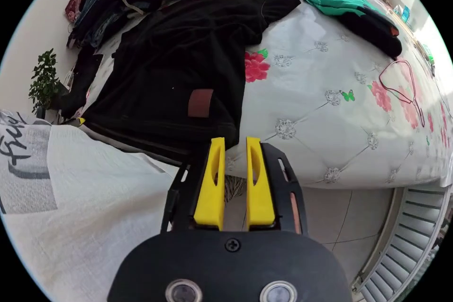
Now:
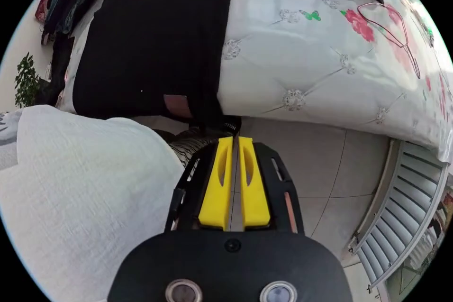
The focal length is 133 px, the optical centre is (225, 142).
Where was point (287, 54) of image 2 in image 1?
[330, 137]
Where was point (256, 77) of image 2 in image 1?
[306, 158]
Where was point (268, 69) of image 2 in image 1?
[316, 151]
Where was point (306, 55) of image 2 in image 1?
[343, 137]
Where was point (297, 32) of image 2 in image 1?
[338, 115]
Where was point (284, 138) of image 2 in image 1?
hidden
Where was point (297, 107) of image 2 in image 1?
[332, 181]
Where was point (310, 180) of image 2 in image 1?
[318, 228]
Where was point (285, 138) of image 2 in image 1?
hidden
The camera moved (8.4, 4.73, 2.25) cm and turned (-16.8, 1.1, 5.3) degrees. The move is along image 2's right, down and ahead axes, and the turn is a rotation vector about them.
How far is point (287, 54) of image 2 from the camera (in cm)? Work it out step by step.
In image 1: (330, 137)
Lens distortion: too large to triangulate
Depth: about 15.6 cm
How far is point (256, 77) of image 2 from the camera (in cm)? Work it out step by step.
In image 1: (306, 158)
Lens distortion: too large to triangulate
Depth: about 17.3 cm
